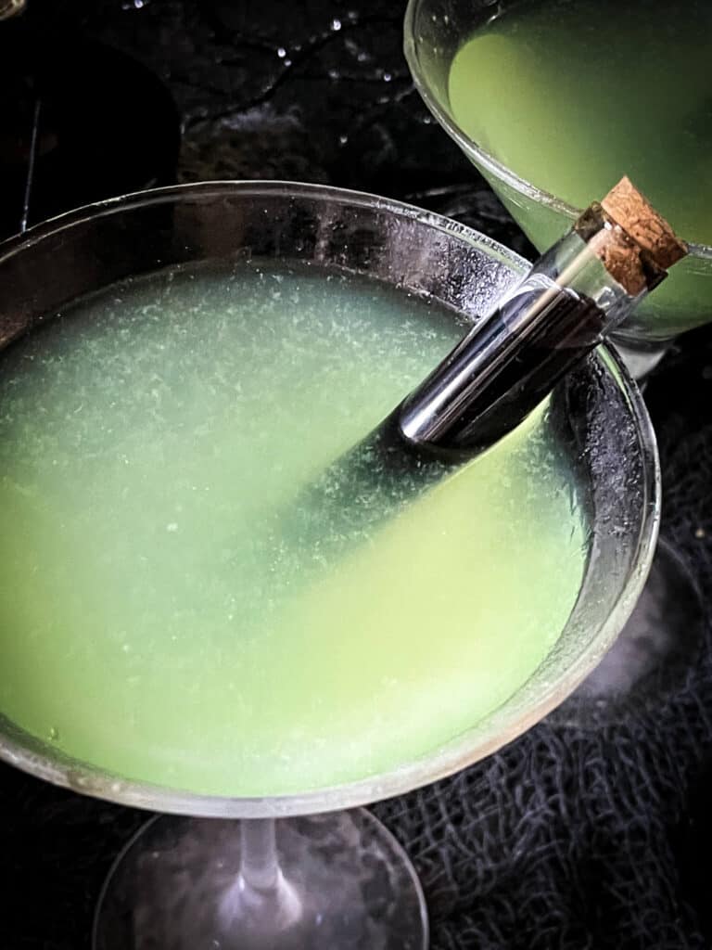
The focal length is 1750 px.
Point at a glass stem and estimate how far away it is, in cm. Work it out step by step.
Position in the image: (260, 854)
Endpoints: (255, 818), (263, 892)
Size in the image = √((263 - 255)² + (892 - 818)²) = 74 px
Real size ≈ 1.5 cm
Depth = focal length · real size / size in the image = 1750 · 1.5 / 74 = 35.5 cm
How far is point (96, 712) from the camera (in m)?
0.279
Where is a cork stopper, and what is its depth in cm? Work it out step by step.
Position in the image: (630, 238)
Endpoints: (602, 200), (662, 279)
Size in the image = √((662 - 602)² + (279 - 200)²) = 99 px
Real size ≈ 1.6 cm
Depth = focal length · real size / size in the image = 1750 · 1.6 / 99 = 28.3 cm
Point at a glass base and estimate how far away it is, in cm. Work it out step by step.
Position in the image: (644, 644)
Endpoints: (582, 724), (690, 576)
Size in the image = √((690 - 582)² + (724 - 576)²) = 183 px
Real size ≈ 4.2 cm
Depth = focal length · real size / size in the image = 1750 · 4.2 / 183 = 40.2 cm
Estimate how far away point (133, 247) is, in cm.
33.8
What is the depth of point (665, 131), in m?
0.382
